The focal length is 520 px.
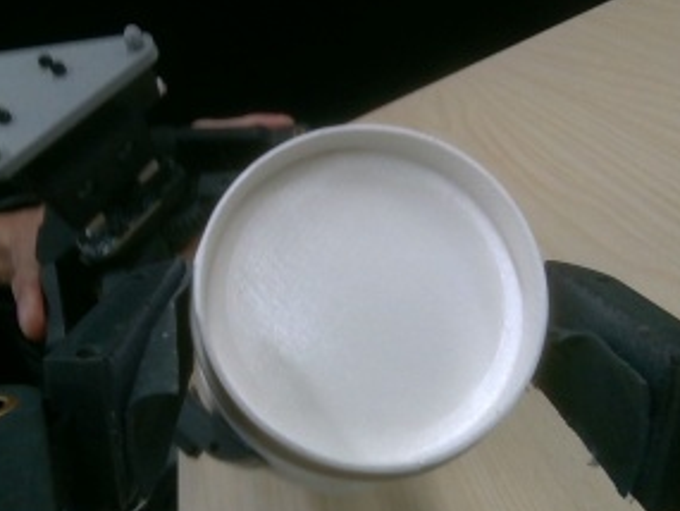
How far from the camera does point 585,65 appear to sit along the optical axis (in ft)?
1.319

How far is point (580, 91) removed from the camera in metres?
0.379

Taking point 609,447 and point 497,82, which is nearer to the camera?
point 609,447

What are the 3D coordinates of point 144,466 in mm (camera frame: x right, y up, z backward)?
(-27, -29, -70)

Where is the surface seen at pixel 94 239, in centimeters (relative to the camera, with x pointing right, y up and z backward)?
(-8.9, 0.6, -18.2)

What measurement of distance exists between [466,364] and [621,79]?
36.3 centimetres

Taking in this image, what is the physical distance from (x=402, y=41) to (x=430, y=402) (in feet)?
2.550

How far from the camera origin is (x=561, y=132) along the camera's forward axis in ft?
1.166

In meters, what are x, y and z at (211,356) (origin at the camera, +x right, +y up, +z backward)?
(-0.021, -0.016, -0.083)

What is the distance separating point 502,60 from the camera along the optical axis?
449 mm

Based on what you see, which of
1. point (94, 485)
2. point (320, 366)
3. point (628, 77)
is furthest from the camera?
point (628, 77)

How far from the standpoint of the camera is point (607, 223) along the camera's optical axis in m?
0.287

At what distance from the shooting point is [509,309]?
92 mm

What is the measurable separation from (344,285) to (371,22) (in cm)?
75.8

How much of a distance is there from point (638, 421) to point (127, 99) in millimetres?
170

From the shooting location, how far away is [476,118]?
0.401 metres

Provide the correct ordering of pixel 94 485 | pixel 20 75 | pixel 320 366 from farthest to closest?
pixel 20 75
pixel 320 366
pixel 94 485

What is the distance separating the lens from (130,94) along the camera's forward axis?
0.569ft

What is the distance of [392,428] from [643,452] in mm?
35

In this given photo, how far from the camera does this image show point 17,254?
0.235m

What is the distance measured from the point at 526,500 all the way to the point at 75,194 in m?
0.203

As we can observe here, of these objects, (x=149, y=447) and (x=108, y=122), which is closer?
(x=149, y=447)

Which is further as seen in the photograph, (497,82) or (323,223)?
(497,82)
